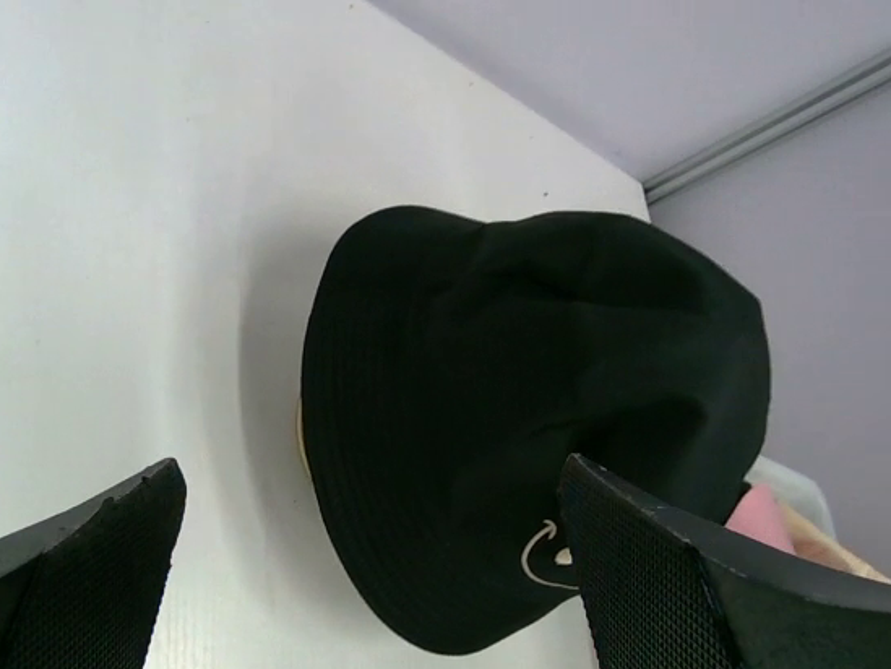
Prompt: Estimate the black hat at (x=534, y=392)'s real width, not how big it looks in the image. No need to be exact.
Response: The real-world width of the black hat at (x=534, y=392) is close to 209 millimetres.

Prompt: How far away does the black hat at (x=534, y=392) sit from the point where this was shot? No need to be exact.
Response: The z-distance from the camera to the black hat at (x=534, y=392) is 271 millimetres.

